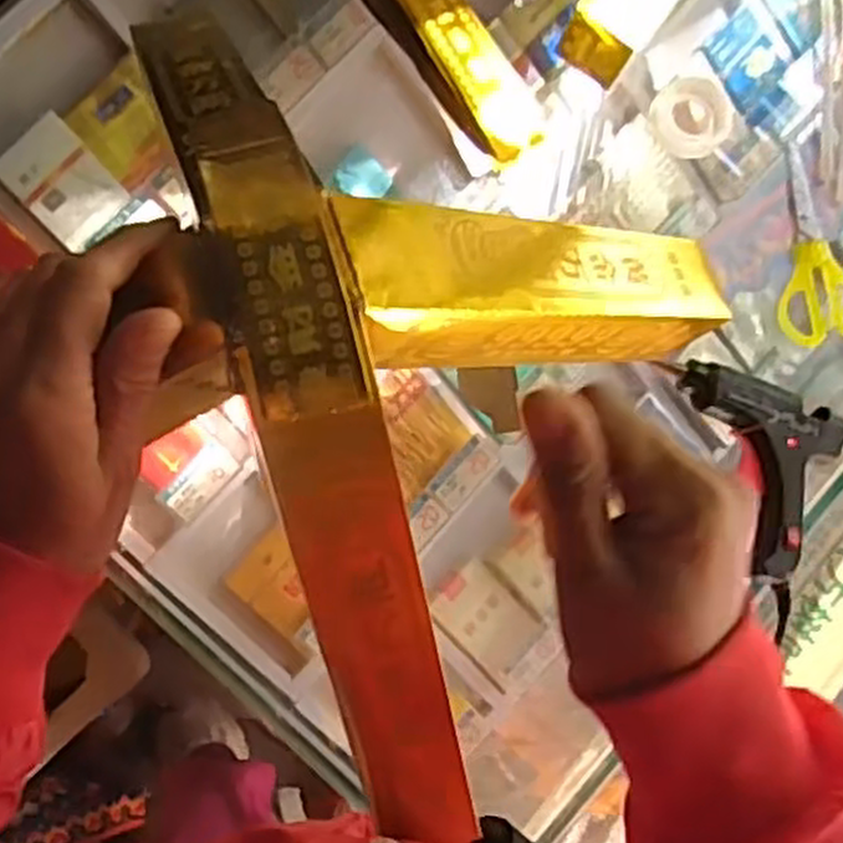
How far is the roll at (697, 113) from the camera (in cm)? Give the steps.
Endpoints: (647, 118), (736, 118)
Physical span ≈ 5.4 cm
Span in the image = 736 - 647 = 89 px
Focal length ≈ 920 px
Depth = focal length * physical span / span in the image = 920 * 5.4 / 89 = 55.8 cm
